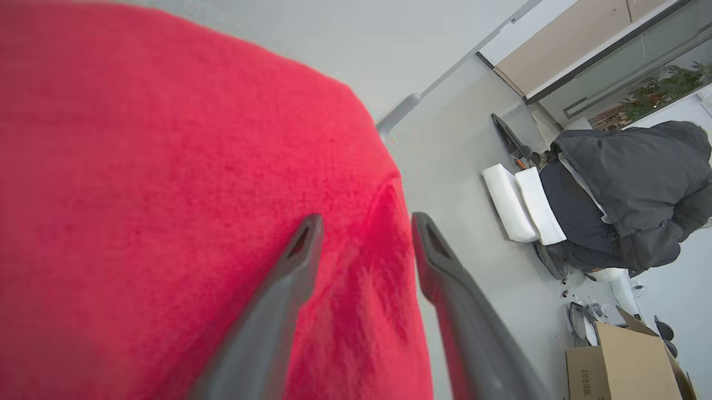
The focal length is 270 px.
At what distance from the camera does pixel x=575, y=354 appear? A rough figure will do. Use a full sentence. The photo places pixel x=575, y=354 at a depth of 1017 millimeters.
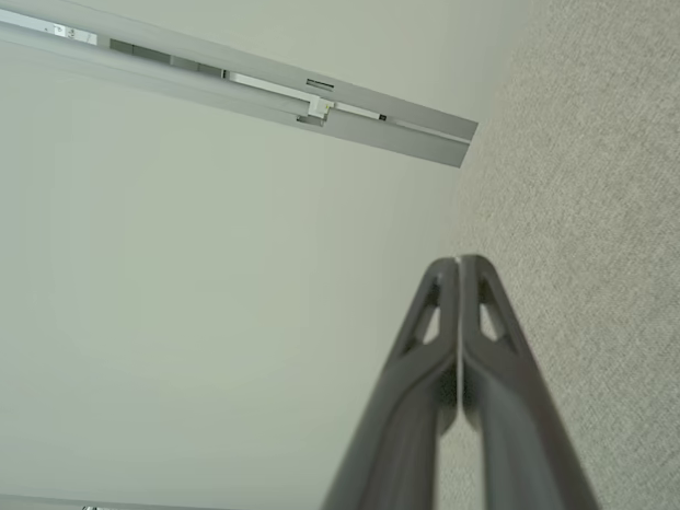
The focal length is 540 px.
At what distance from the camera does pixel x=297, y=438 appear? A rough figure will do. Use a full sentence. The photo places pixel x=297, y=438 at a depth of 1170 millimeters.
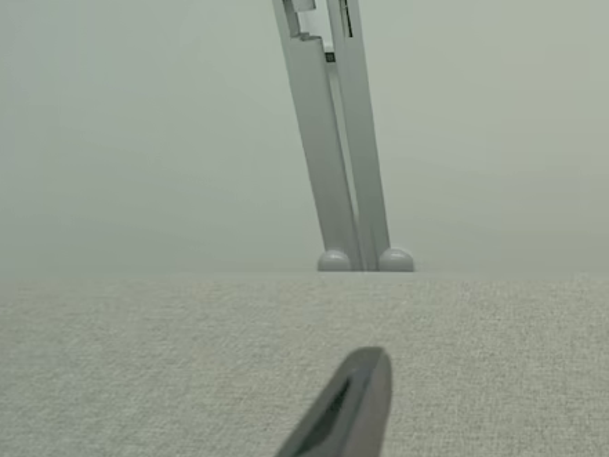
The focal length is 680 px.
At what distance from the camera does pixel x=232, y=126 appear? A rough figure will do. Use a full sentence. The photo places pixel x=232, y=126 at a depth of 784 millimeters.
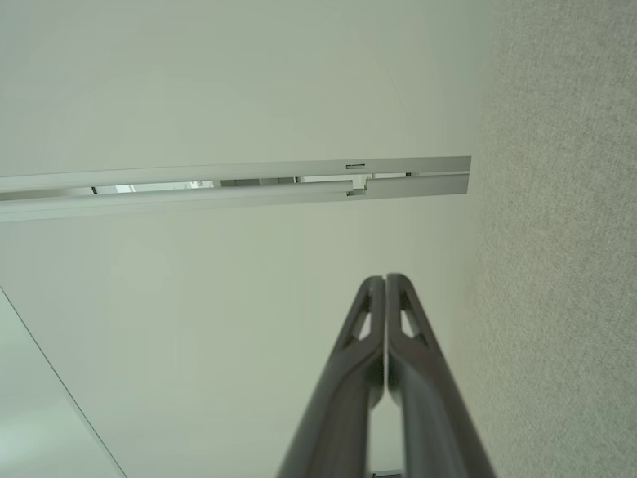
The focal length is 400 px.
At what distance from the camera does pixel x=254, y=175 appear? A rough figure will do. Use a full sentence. The photo places pixel x=254, y=175 at a depth of 778 millimeters.
